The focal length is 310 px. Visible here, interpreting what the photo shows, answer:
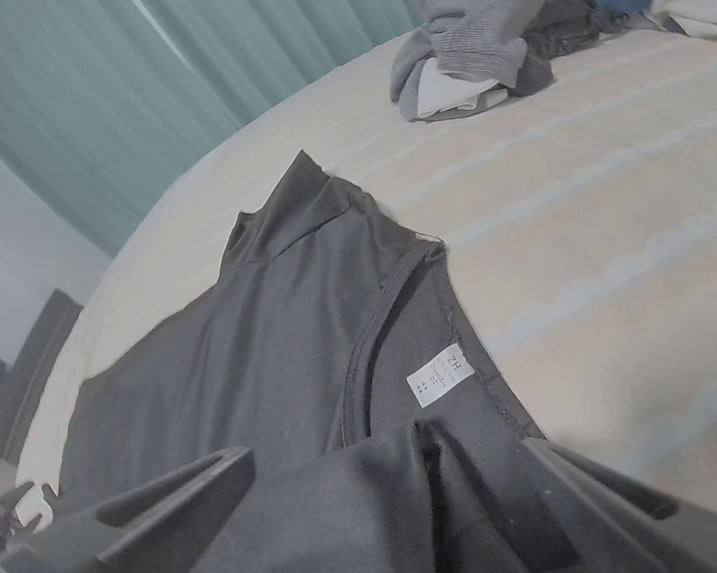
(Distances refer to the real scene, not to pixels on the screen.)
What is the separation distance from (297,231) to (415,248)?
140mm

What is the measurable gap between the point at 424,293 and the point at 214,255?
33.2 centimetres

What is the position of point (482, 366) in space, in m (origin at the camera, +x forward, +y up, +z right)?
(0.138, -0.038, 0.059)

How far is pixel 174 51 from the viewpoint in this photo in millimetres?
1131

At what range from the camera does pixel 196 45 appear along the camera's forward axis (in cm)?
112.4

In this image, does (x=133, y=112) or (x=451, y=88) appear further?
(x=133, y=112)

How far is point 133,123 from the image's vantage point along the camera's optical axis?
137.6cm

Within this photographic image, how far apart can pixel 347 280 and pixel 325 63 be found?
56.49 inches

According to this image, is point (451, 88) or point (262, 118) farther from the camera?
point (262, 118)

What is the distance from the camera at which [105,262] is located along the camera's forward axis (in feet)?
6.875

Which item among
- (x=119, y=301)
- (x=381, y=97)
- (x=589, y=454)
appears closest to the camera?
(x=589, y=454)

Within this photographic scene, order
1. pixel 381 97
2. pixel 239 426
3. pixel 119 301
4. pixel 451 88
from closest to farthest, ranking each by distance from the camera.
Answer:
pixel 239 426, pixel 451 88, pixel 381 97, pixel 119 301

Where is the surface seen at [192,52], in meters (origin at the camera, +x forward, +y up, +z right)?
(1.148, 1.096, -0.795)

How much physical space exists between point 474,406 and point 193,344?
26.5cm

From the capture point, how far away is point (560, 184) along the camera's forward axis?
6.99 inches

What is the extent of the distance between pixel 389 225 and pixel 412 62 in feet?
0.946

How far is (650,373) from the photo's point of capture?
0.307 feet

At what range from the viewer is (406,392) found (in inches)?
5.91

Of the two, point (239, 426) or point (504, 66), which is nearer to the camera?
point (239, 426)

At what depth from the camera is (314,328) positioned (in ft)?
0.680

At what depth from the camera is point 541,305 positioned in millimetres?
141

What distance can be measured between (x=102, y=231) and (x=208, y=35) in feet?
5.515

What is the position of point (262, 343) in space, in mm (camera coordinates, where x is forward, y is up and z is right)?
(228, -43, -73)
